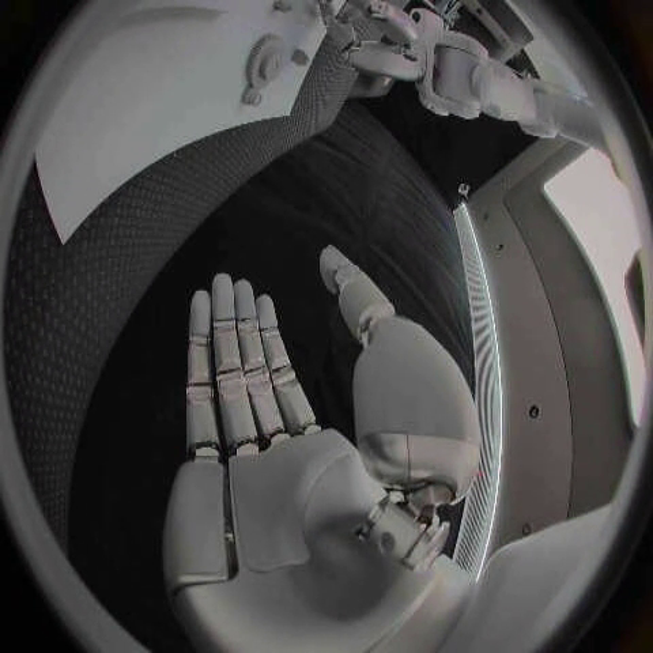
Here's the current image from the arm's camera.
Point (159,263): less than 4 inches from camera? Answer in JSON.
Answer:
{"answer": false}
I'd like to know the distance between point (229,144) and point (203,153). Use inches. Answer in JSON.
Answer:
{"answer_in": 2.1}
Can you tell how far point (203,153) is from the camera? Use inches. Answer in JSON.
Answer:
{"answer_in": 6.2}
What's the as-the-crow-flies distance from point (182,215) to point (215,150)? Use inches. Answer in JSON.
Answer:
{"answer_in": 3.3}
